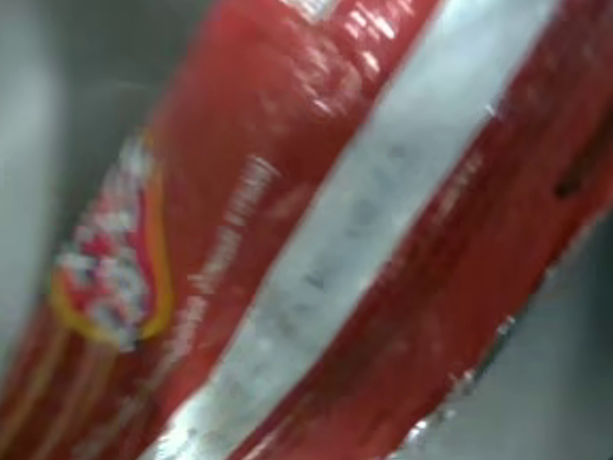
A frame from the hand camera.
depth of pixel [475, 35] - 3.2 inches
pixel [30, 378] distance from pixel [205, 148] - 1.8 inches
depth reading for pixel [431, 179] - 3.3 inches
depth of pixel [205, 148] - 3.5 inches
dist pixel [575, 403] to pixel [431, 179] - 1.4 inches
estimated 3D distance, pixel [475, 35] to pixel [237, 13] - 1.1 inches
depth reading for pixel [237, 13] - 3.3 inches
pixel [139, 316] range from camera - 3.7 inches
